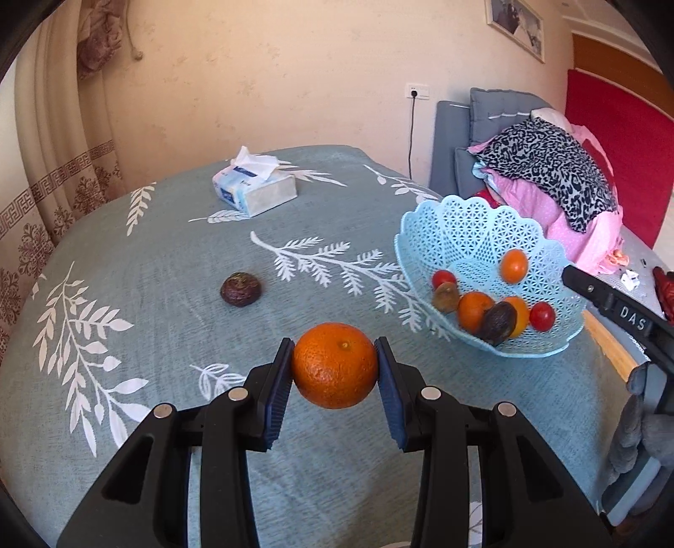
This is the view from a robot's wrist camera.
* **est. distance the spot at (244, 161) to the tissue box @ (255, 192) (cm):** 9.8
* **est. distance the dark wrinkled fruit @ (241, 289) to the light-blue lattice basket @ (476, 235) (cm):** 27.9
* **est. distance the spot at (335, 497) to the spot at (320, 342) (cm):** 11.3
* **est. distance the spot at (125, 386) to the spot at (408, 134) (cm):** 158.6
